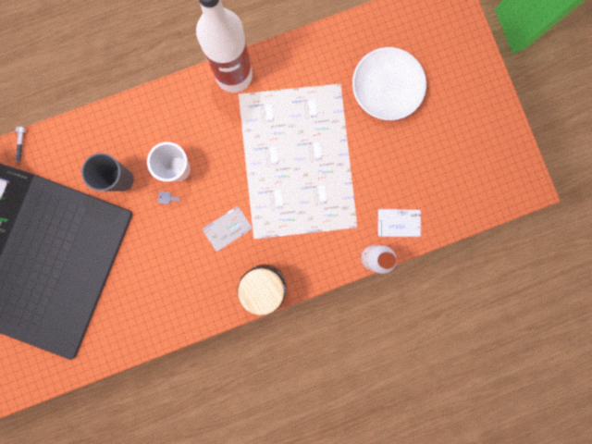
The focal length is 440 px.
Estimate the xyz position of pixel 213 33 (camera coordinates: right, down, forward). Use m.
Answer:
(-0.128, -0.291, 0.681)

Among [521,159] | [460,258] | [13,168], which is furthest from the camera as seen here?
[460,258]

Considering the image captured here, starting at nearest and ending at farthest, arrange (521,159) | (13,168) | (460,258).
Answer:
(13,168) → (521,159) → (460,258)

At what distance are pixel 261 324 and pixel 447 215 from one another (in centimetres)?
105.3

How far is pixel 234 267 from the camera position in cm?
88.6

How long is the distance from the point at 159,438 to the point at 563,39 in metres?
2.303

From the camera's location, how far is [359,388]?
175.2 centimetres

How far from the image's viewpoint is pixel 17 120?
1.773m

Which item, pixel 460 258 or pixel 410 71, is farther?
pixel 460 258

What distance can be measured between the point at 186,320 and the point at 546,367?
5.120 feet

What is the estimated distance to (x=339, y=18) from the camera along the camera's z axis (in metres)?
0.914

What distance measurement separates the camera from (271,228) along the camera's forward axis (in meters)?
0.891

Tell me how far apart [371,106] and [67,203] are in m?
0.637

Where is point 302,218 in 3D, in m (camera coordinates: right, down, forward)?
(0.014, -0.007, 0.893)

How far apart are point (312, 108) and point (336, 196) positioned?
0.187 m

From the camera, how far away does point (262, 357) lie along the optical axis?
175.0cm

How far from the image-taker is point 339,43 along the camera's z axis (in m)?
0.911

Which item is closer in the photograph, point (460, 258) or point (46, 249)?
point (46, 249)

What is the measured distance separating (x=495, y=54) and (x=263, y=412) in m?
1.476

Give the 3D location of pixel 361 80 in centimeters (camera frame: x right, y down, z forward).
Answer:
(13.2, -28.6, 89.6)

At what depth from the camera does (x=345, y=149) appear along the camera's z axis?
90.1cm

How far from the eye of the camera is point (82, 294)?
866 mm
